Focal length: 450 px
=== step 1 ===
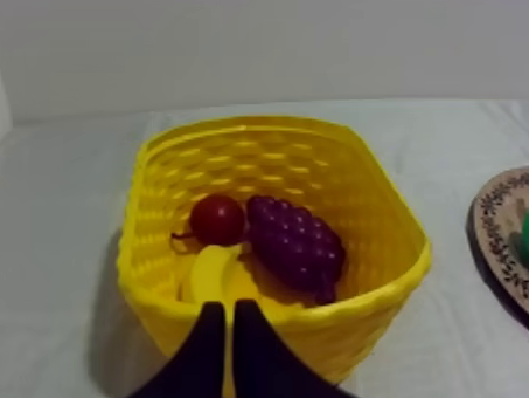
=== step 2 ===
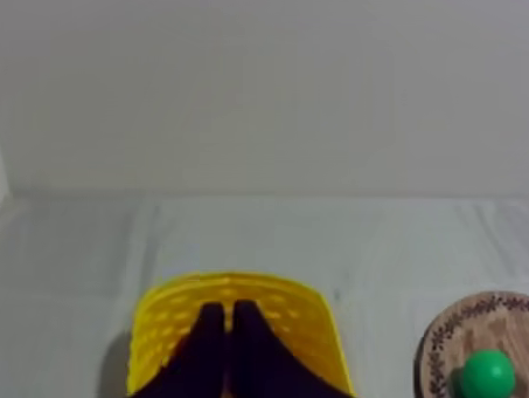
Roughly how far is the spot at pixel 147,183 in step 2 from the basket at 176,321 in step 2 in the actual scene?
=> 33.8 centimetres.
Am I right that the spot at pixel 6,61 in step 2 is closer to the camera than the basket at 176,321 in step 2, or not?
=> No.
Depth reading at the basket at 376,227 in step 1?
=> 33.3 centimetres.
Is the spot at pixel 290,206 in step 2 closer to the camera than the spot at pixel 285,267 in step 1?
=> No.
